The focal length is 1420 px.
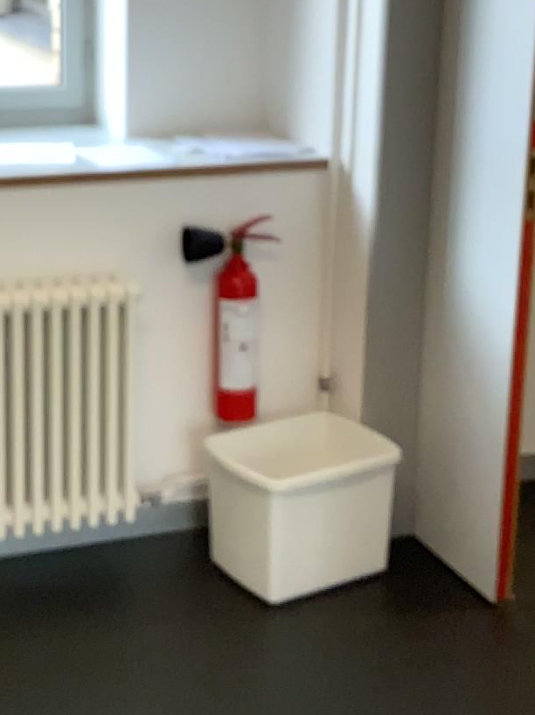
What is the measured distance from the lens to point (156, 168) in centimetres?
343

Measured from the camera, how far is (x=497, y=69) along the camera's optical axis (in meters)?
3.09

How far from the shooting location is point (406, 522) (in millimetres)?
3741

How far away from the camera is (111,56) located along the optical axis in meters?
3.79

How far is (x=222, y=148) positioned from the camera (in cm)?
364

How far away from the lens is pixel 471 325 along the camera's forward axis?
130 inches

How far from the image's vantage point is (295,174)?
3.55 metres

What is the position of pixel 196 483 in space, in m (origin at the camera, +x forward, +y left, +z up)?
(3.59, 0.18, -0.31)

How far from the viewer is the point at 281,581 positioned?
3347mm

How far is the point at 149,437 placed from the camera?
3.46m

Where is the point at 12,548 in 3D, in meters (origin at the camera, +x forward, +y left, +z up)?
(3.40, 0.60, -0.45)
